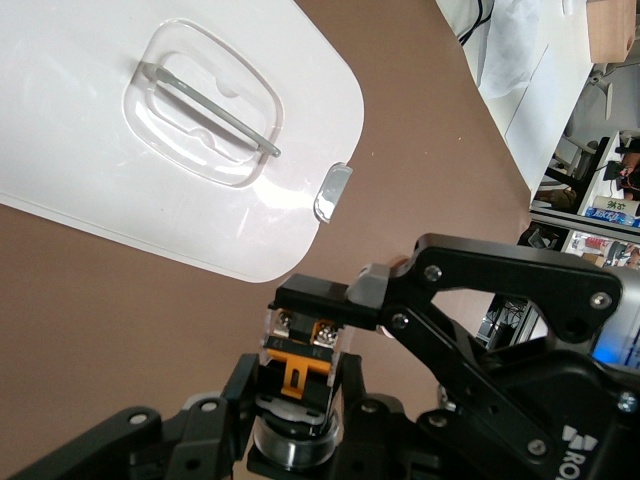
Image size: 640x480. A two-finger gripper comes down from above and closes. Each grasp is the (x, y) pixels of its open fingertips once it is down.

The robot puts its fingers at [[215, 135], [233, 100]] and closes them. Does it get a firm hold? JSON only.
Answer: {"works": true}

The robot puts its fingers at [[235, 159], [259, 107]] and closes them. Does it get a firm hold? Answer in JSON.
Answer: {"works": true}

